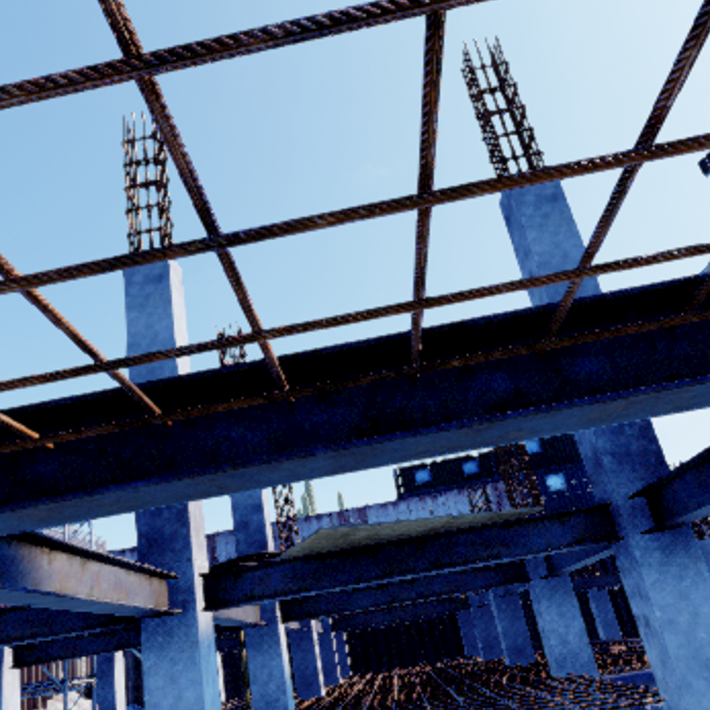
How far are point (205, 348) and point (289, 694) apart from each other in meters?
10.8

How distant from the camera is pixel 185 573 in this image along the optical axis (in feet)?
22.0

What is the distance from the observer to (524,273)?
846 cm

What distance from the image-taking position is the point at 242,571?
696cm

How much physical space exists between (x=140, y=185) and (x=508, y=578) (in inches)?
346

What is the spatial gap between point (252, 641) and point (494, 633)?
11363mm

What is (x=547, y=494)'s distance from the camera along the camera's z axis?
1324 inches

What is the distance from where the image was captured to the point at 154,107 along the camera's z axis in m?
1.05

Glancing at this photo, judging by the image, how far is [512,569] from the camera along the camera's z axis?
1156 cm

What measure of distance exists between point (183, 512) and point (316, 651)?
10.1m

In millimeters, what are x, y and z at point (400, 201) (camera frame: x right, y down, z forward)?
(86, -311, 1364)

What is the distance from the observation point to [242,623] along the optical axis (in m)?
9.50

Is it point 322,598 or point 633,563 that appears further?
point 322,598

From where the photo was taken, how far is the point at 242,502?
39.4ft

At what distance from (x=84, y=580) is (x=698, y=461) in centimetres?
495

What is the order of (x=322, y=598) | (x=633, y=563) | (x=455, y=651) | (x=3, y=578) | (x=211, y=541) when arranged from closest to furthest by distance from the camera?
(x=3, y=578) < (x=633, y=563) < (x=322, y=598) < (x=455, y=651) < (x=211, y=541)

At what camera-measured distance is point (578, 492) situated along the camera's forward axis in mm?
31443

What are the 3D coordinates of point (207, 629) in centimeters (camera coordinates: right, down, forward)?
(-159, 294, 680)

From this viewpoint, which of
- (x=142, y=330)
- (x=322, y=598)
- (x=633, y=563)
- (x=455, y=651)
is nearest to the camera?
(x=633, y=563)

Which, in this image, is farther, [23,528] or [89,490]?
[23,528]

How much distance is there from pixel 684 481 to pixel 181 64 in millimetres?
6056

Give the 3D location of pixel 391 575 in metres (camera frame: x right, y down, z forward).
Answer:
(0.36, 2.34, 6.87)

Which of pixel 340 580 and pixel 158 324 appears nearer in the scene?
pixel 340 580
